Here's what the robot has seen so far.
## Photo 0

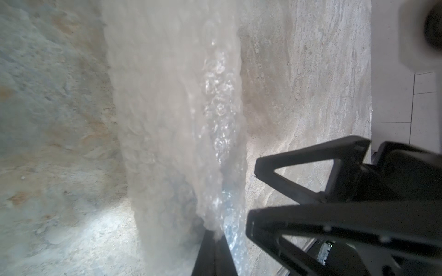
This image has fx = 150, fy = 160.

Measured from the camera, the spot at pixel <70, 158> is 9.9 cm away.
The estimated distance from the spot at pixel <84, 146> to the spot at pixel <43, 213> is 4.4 cm.
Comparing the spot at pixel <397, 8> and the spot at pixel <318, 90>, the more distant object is the spot at pixel <397, 8>.
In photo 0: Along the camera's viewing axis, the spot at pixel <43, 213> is 9.6 cm out.
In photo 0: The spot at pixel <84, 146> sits 10.2 cm from the camera.
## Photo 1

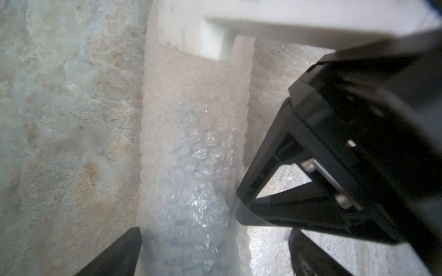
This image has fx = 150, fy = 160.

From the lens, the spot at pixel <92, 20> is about 15.3 cm away.
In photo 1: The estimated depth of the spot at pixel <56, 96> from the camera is 13.8 cm.
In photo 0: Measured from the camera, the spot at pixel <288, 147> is 21.4 cm away.
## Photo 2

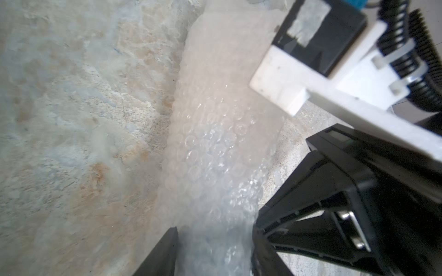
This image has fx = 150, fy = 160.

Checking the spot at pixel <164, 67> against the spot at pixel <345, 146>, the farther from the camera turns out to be the spot at pixel <164, 67>.
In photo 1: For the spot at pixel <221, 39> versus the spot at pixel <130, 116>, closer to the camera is the spot at pixel <221, 39>.
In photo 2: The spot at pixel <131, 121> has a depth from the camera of 12.6 cm.
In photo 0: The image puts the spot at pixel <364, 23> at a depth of 28.5 cm.
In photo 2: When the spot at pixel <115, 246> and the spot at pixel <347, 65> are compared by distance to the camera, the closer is the spot at pixel <347, 65>.
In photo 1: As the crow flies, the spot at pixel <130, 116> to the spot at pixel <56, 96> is 6.6 cm.
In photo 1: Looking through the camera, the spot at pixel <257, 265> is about 13.5 cm away.
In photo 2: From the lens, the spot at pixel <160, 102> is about 13.7 cm away.
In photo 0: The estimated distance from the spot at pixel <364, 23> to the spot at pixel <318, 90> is 18.3 cm.
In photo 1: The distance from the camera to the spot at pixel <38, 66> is 14.0 cm.
